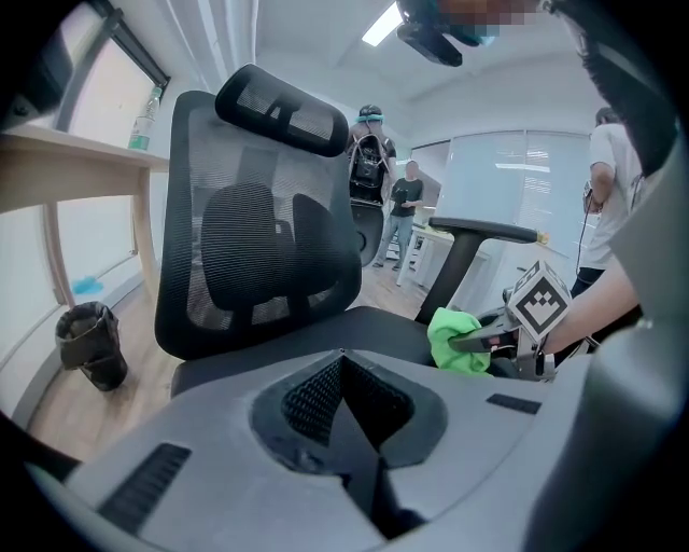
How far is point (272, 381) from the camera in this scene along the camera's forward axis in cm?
6.6

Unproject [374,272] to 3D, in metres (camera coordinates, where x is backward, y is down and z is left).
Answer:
(-2.651, -0.003, -0.504)

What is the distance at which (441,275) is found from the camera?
37.4cm

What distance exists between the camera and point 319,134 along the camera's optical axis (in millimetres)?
364

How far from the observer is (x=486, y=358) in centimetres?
18.9

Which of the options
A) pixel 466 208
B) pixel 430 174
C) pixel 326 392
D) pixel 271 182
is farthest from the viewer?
pixel 430 174

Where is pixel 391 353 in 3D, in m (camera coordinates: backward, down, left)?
(-0.288, 0.156, -0.092)

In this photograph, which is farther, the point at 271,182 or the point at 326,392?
the point at 271,182

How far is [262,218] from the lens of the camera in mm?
289

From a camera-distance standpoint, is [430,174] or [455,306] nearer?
[455,306]

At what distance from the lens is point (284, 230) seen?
0.325m

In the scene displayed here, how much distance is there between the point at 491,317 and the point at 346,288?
35.8 cm

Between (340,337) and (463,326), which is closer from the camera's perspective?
(463,326)

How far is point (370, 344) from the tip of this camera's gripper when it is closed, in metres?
0.229

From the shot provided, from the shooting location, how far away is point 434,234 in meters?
1.744

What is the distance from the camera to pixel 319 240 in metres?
0.389

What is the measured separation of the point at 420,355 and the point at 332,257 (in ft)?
0.991

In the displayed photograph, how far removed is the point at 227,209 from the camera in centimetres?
23.9

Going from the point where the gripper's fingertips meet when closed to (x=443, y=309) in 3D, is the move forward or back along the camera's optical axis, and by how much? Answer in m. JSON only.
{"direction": "forward", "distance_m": 0.146}

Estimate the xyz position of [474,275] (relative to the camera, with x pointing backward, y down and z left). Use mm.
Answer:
(-1771, 40, -1687)

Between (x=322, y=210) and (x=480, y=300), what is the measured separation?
2249 mm

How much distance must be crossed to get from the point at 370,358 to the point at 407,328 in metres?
0.317

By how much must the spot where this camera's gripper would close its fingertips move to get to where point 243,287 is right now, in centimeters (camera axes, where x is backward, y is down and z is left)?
(-15.9, -2.6, 18.9)

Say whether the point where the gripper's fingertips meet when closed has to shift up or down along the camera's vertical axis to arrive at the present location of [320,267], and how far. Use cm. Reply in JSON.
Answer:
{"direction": "up", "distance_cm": 6.4}

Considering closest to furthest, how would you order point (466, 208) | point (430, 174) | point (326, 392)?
1. point (326, 392)
2. point (466, 208)
3. point (430, 174)

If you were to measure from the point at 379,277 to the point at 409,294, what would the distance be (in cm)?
58.6

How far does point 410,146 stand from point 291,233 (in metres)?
4.012
